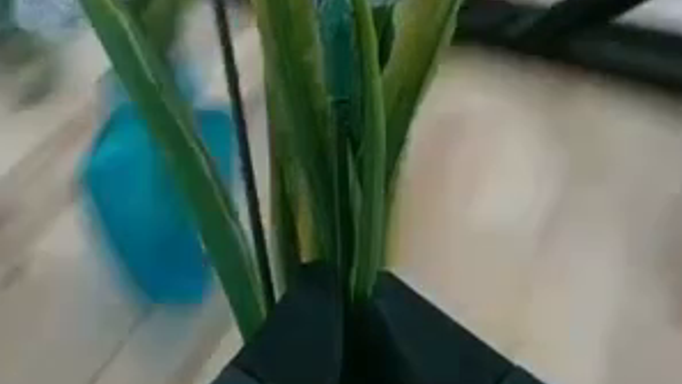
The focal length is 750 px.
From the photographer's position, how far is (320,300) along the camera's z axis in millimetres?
94

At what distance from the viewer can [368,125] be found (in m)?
0.109

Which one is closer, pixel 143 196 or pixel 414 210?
pixel 143 196

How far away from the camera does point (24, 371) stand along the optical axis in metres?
0.396

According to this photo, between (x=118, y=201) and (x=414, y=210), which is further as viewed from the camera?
(x=414, y=210)

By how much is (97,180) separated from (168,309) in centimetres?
11.0

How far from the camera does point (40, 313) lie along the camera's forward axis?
425 mm

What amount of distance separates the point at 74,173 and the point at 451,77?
31.9 cm

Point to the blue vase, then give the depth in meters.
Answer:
(152, 201), 0.369 meters

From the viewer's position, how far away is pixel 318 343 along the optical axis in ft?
0.262

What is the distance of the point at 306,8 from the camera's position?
107mm

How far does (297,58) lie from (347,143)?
0.57 inches

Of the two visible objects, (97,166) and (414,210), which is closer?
(97,166)

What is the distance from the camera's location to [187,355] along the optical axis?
1.375ft

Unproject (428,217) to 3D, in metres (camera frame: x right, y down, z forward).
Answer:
(0.057, 0.017, 0.508)

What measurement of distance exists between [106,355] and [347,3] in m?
0.352

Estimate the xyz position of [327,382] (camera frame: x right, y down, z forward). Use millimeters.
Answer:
(-1, 18, 72)

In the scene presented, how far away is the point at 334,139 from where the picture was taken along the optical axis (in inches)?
4.35
